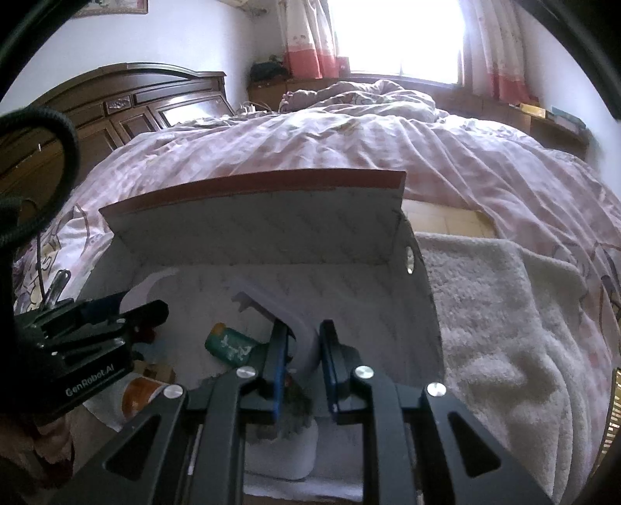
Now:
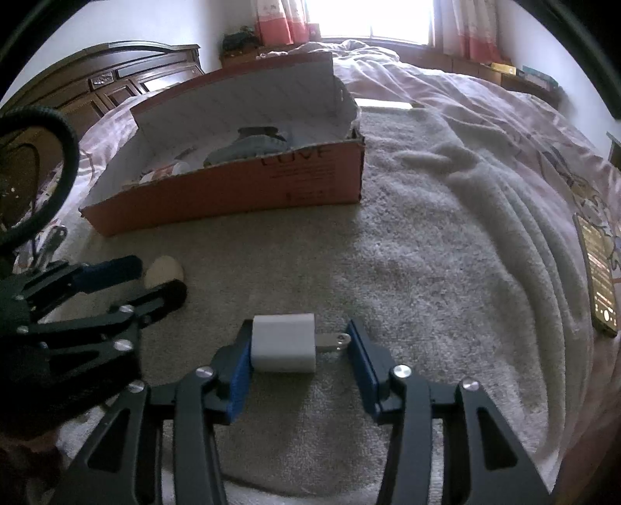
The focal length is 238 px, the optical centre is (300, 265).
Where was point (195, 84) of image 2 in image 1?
[176, 196]
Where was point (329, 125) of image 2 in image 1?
[379, 291]
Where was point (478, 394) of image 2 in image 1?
on the gripper
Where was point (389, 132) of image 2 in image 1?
[459, 308]
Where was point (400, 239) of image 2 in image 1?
out of view
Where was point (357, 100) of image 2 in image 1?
[412, 206]
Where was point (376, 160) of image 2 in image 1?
hidden
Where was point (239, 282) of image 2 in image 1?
out of view
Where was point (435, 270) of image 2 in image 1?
out of view
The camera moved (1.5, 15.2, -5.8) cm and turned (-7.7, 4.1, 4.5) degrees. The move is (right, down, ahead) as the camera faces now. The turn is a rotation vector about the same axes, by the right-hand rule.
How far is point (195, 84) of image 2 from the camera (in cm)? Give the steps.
Same point in image 1: (176, 196)
Lens distortion: too large to triangulate
Depth by eye ≈ 20.4 cm
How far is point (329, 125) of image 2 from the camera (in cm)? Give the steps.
Same point in image 1: (379, 291)
Lens distortion: too large to triangulate
Depth by eye ≈ 23.8 cm
